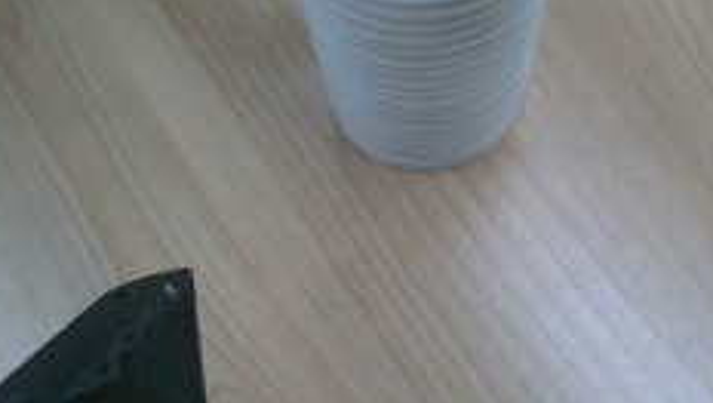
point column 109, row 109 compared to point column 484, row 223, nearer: Point column 484, row 223.
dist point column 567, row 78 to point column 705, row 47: 5.4 cm.
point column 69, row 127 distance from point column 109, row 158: 2.2 cm.
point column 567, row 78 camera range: 25.1 cm.
